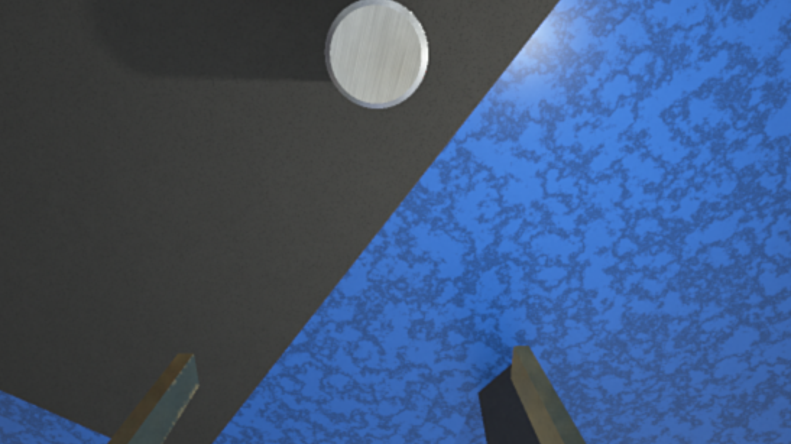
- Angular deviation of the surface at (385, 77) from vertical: 90 deg
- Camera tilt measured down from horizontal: 63 deg
